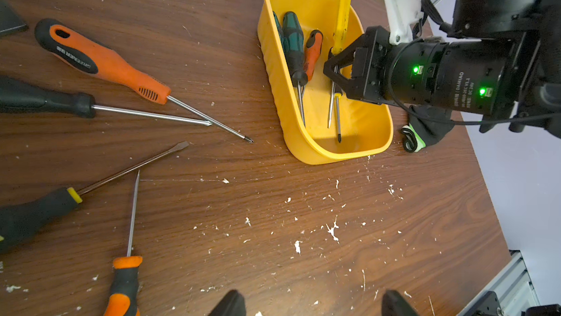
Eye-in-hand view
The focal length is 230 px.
Pulling a blind down over this picture from the top, which disappears first: the small orange screwdriver @ (121, 303) or the big orange screwdriver @ (102, 61)? The big orange screwdriver.
If I push the small orange screwdriver @ (121, 303) from its left side, will it move toward the centre or away from the centre of the photo? Toward the centre.
Swiping the big orange screwdriver @ (102, 61) toward the gripper: right or left, from the camera's view? Right.
